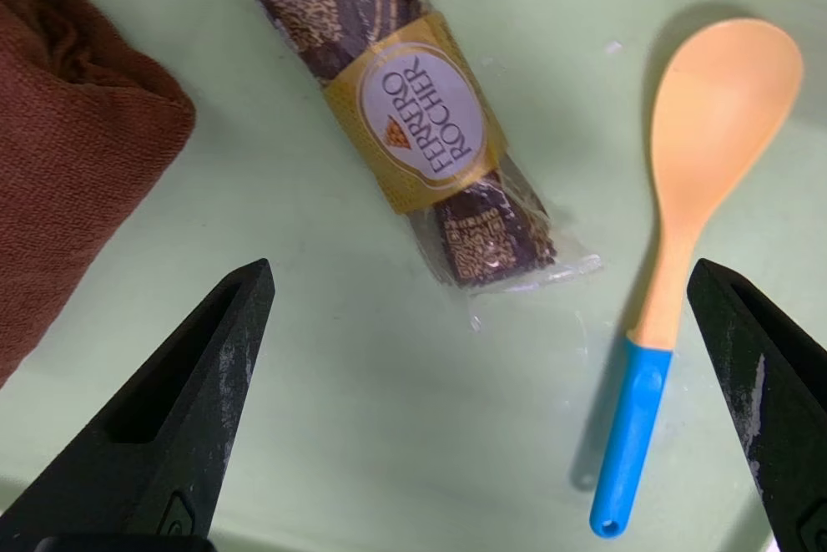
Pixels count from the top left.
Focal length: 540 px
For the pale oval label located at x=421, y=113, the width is 36 mm.
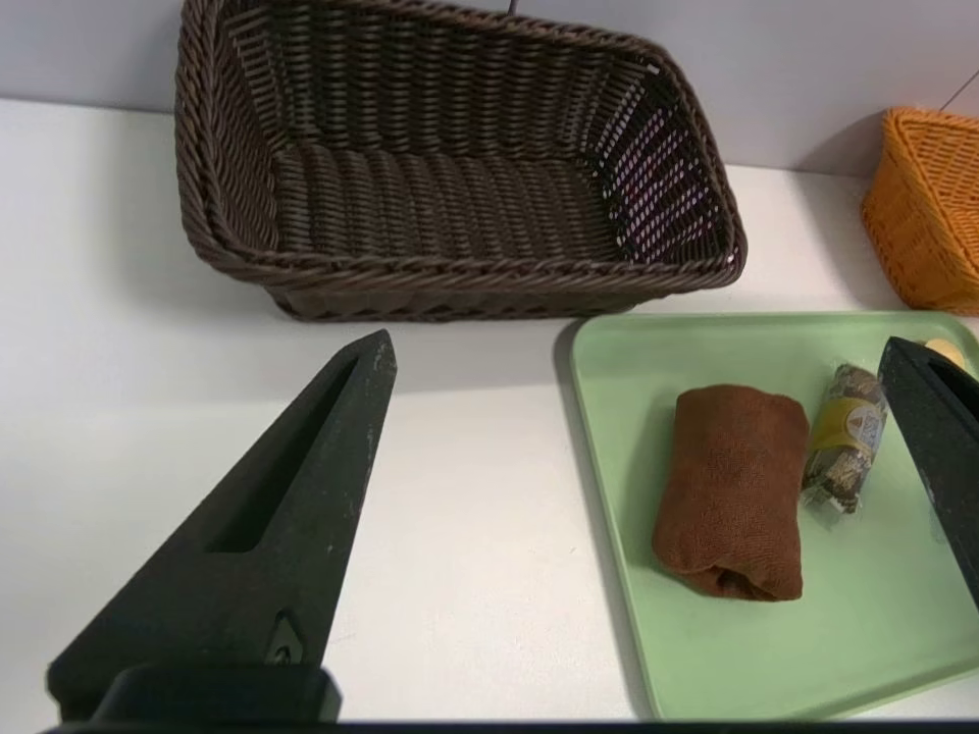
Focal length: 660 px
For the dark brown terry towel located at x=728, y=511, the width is 76 mm.
